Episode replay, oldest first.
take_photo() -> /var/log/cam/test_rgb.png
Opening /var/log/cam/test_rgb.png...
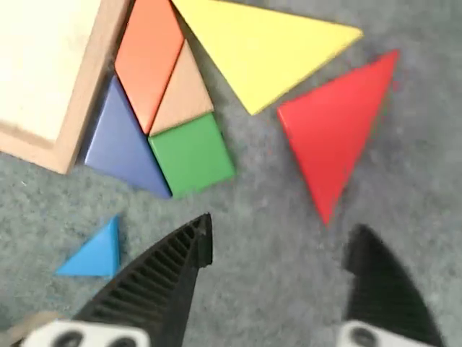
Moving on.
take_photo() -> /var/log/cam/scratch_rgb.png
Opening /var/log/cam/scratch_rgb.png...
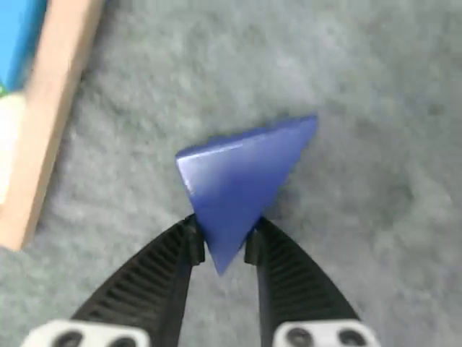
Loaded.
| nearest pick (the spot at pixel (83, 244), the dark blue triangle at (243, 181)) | The dark blue triangle at (243, 181) |
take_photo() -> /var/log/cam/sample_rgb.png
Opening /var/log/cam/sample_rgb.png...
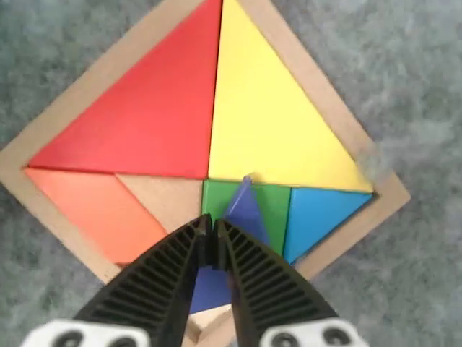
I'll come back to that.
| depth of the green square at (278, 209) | 134 mm |
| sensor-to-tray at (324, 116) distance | 130 mm |
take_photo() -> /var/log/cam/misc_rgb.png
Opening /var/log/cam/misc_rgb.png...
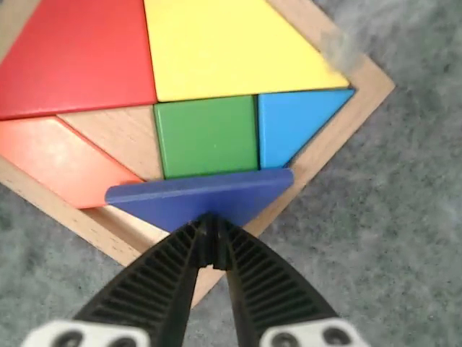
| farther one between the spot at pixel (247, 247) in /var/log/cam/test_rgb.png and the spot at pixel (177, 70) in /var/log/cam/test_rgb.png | The spot at pixel (247, 247) in /var/log/cam/test_rgb.png |
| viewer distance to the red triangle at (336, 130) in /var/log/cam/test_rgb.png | 178 mm |
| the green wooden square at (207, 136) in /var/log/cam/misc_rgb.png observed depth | 120 mm |
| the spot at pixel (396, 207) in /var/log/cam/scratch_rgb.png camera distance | 120 mm |
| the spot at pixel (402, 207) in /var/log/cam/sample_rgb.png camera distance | 148 mm |
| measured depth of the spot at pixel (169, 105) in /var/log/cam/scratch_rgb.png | 106 mm |
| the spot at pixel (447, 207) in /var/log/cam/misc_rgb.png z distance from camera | 139 mm |
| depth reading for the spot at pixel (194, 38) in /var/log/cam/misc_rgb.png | 113 mm |
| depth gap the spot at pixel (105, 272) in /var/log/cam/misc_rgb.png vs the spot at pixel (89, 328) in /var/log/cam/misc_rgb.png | 73 mm |
